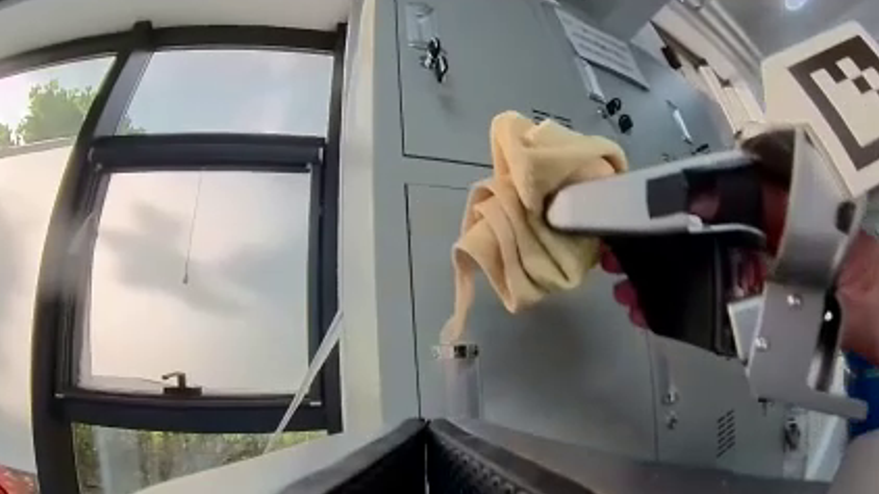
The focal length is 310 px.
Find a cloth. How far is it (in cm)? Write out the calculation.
Position in the image: (519, 226)
Edges: (463, 221), (599, 260)
Size in pixels = √((599 - 463)² + (260 - 221)²) = 141 px
True size ≈ 8.7 cm
Depth = focal length × true size / size in pixels = 310 × 8.7 / 141 = 19.1 cm
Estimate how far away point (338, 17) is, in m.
1.139
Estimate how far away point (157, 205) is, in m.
0.826
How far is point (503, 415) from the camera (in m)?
0.252
